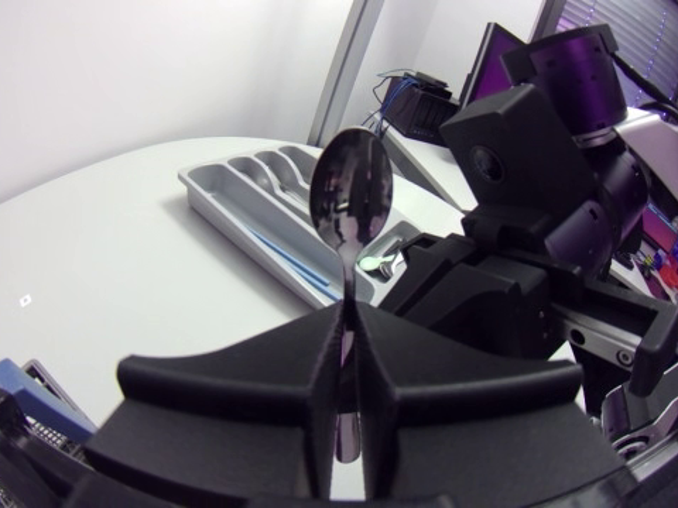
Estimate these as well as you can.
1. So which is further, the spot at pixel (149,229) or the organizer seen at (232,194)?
That would be the organizer seen at (232,194).
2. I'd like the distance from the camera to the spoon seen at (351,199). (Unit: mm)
That's 111 mm.
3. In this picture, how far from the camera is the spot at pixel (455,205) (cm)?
82.3 cm, roughly.
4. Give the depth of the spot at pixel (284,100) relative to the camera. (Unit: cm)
About 94.8 cm.
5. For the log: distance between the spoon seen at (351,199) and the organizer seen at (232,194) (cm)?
I'd say 44.7 cm.
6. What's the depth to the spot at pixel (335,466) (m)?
Roughly 0.256 m.
